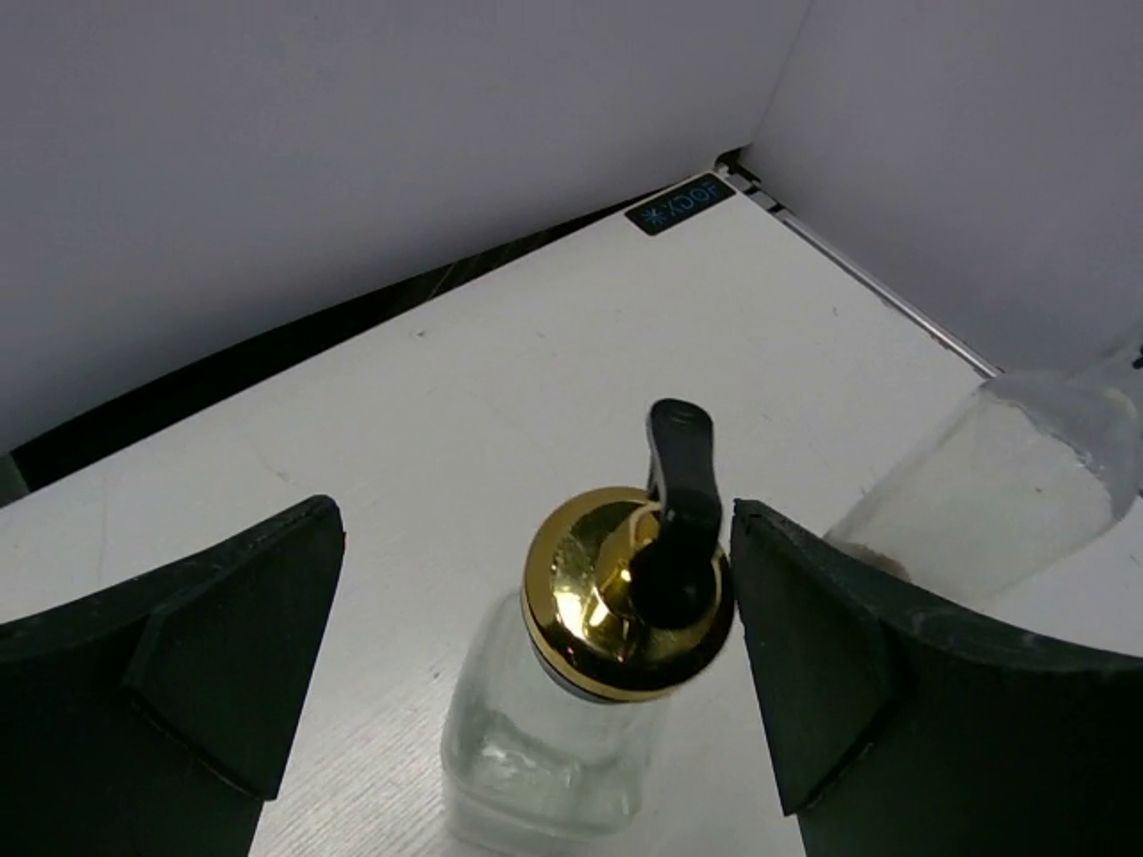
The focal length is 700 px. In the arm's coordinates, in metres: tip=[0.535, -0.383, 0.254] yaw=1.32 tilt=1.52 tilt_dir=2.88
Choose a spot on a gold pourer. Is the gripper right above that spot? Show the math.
Gold pourer: pixel (625, 593)
Spot straight below the gripper: (479, 755)
Error right in the image ≈ 0.011 m
Error up in the image ≈ -0.031 m (measured parallel to the ground, though from here the point appears above the landing spot)
Image right, in the arm's axes = (cos(yaw), sin(yaw)) = (cos(1.32), sin(1.32)) = (0.248, 0.969)
Image up, in the arm's axes = (-sin(yaw), cos(yaw)) = (-0.969, 0.248)
Move = error right * image right + error up * image up = 0.011 * (0.248, 0.969) + (-0.031) * (-0.969, 0.248) = (0.033, 0.003) m
Goal = tip + move = (0.535, -0.383) + (0.033, 0.003) = (0.568, -0.380) m
Length of the move = sqrt(0.033^2 + 0.003^2) = 0.033 m
Lined up (within 0.02 m)? 0.033 >= 0.02, so no
